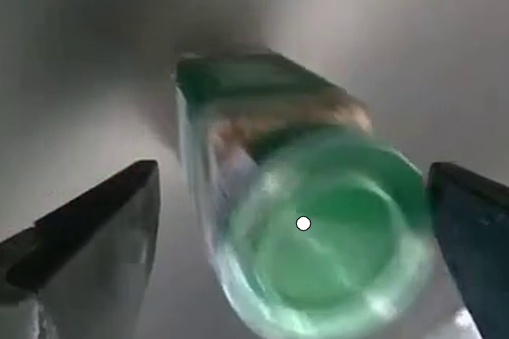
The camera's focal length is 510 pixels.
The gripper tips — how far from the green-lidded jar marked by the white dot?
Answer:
about 1.4 cm
